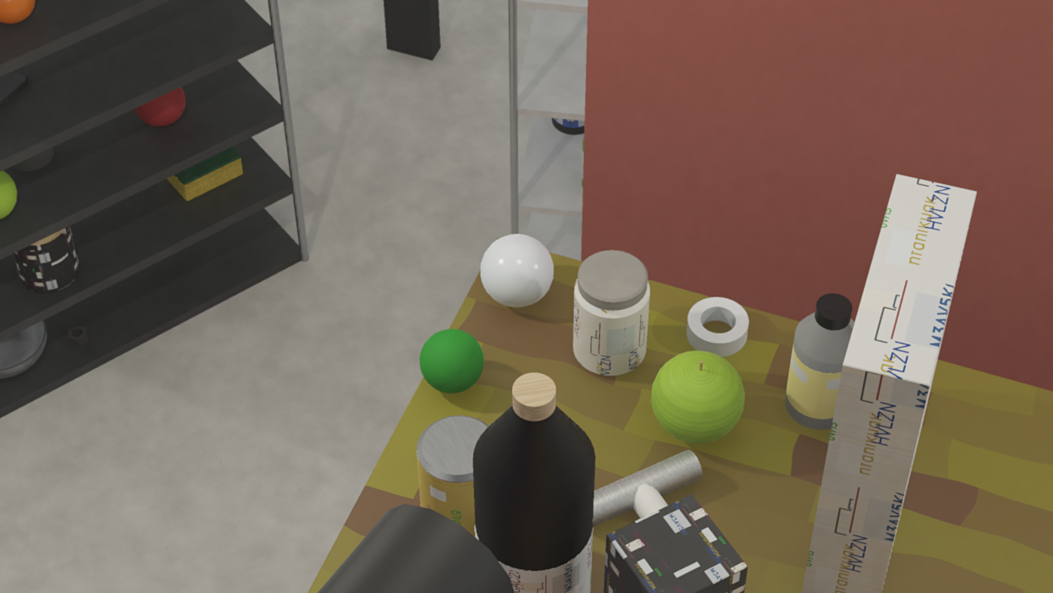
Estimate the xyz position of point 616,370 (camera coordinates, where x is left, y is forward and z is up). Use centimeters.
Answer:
(-7.9, 177.6, -6.5)

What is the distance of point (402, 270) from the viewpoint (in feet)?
10.200

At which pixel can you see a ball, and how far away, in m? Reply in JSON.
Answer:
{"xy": [517, 270], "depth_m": 1.794}

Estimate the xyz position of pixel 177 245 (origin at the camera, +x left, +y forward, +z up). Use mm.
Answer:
(509, 2924, 74)

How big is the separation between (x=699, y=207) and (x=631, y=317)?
1.569 ft

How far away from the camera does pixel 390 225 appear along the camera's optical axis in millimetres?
3173

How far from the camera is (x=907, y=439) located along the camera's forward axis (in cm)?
145.5

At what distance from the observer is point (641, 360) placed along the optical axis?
5.868 feet

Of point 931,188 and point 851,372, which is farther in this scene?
point 931,188

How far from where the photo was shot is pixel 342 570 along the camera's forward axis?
3.931ft

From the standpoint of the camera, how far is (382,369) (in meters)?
2.978

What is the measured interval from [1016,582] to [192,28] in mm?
1555

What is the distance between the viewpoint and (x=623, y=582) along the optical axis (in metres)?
1.414

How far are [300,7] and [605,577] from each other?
224.0 centimetres

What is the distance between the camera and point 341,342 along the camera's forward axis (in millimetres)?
3012

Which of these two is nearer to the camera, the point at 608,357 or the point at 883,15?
the point at 608,357

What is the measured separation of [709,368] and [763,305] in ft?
1.876
